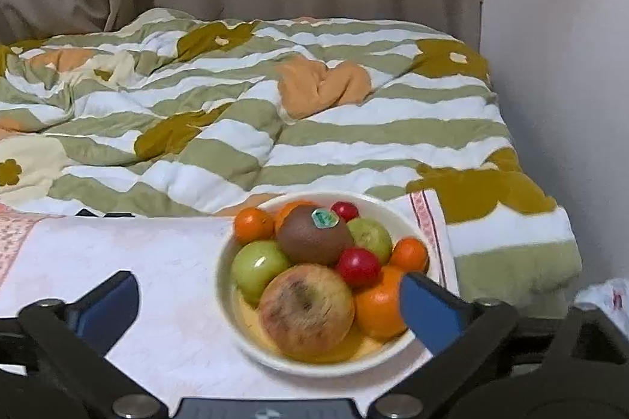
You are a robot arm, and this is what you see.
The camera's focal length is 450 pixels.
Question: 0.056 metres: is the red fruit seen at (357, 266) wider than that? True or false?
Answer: False

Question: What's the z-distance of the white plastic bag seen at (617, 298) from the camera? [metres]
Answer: 0.57 metres, roughly.

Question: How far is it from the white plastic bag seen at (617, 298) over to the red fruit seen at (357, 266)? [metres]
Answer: That's roughly 0.60 metres.

